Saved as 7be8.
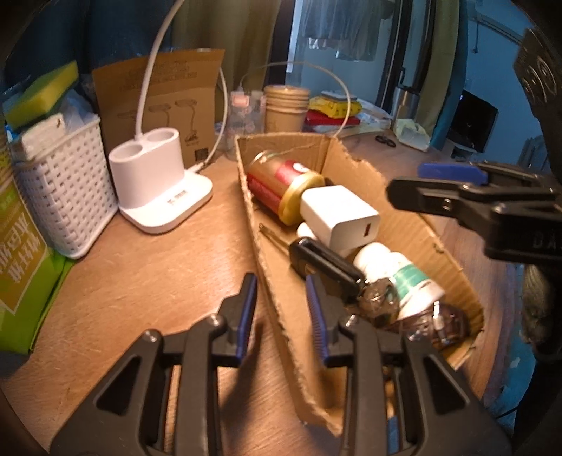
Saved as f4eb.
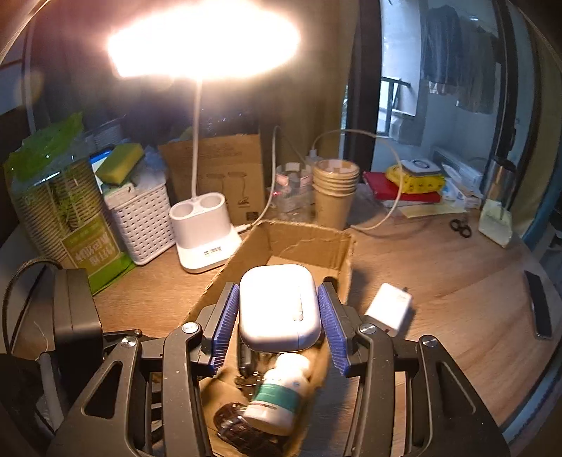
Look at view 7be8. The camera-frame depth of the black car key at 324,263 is 14.5 cm.
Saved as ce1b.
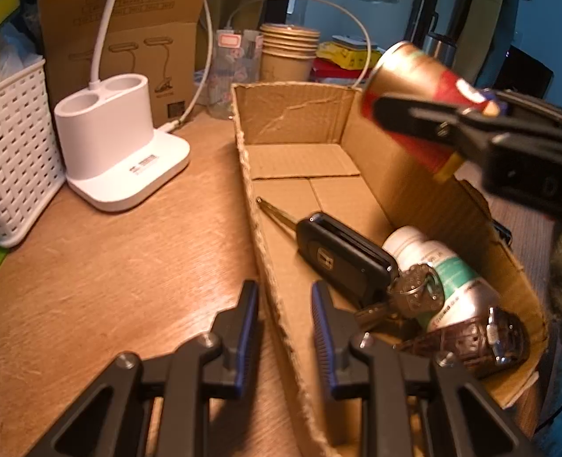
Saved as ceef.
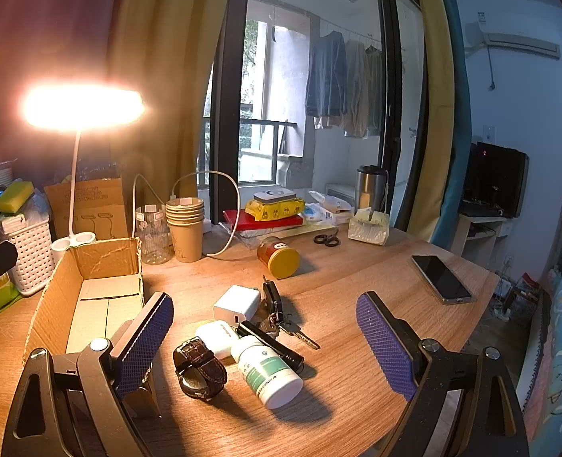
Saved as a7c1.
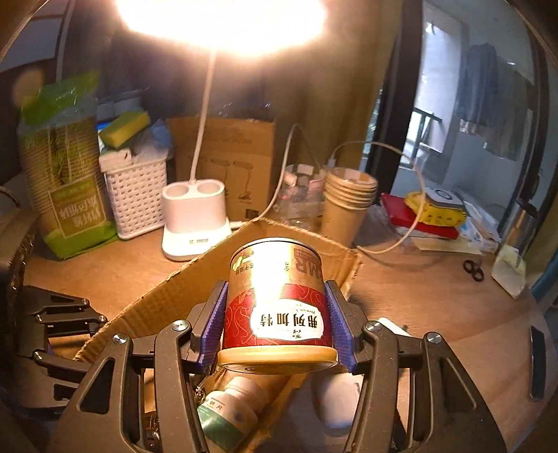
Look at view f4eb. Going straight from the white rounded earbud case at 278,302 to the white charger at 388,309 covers 17.5 cm.
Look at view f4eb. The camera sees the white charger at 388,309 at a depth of 21.4 cm.
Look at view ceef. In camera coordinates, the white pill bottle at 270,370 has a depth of 19.3 cm.
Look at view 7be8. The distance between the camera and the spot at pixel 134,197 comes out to 18.9 cm.
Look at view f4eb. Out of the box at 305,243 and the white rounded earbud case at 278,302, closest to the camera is the white rounded earbud case.
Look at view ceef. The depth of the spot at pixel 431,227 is 101.7 cm.
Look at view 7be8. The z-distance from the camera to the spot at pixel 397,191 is 10.4 cm.
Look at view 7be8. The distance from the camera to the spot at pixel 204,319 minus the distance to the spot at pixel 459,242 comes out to -15.5 cm.
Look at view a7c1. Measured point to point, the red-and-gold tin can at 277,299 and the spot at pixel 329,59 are 39.7 cm apart.
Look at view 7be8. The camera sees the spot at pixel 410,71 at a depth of 82.0 cm.
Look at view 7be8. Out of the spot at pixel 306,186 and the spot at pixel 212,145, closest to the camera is the spot at pixel 306,186.
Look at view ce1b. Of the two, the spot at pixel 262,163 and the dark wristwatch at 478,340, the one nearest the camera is the dark wristwatch at 478,340.
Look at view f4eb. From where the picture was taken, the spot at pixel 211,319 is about 8.4 cm away.
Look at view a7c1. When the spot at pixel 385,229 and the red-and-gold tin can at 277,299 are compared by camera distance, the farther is the spot at pixel 385,229.
